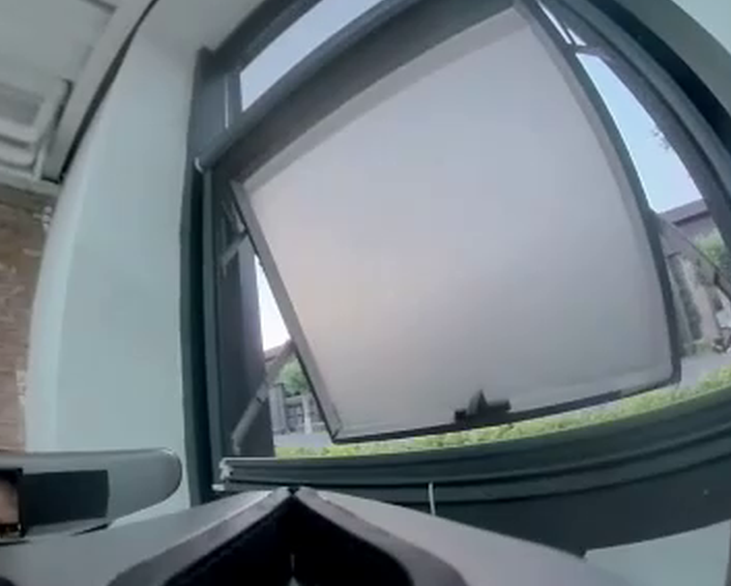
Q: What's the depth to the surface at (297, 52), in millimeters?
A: 852 mm
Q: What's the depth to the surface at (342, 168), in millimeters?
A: 702 mm
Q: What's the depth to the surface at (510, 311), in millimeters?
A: 606 mm
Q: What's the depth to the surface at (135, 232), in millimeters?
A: 554 mm
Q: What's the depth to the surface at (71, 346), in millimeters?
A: 367 mm
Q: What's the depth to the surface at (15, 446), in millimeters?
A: 715 mm
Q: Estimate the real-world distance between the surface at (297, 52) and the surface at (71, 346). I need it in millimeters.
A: 1003 mm
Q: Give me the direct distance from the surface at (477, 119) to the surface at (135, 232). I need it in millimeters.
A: 728 mm
